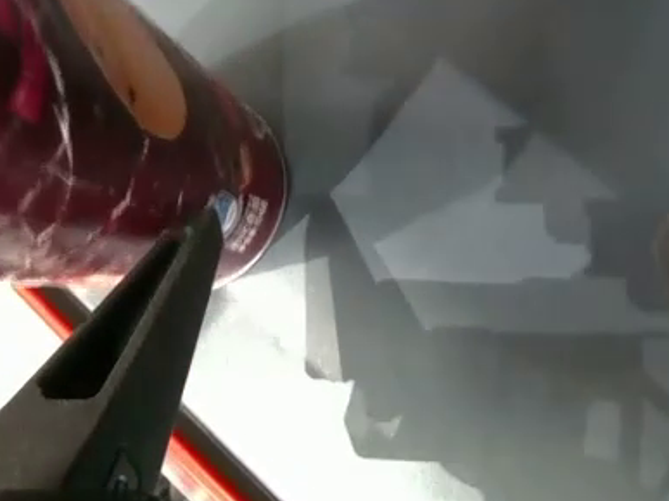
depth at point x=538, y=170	19cm
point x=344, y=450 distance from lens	19cm
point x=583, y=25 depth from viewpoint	20cm
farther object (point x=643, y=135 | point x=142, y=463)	point x=643, y=135
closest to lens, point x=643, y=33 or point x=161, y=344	point x=161, y=344
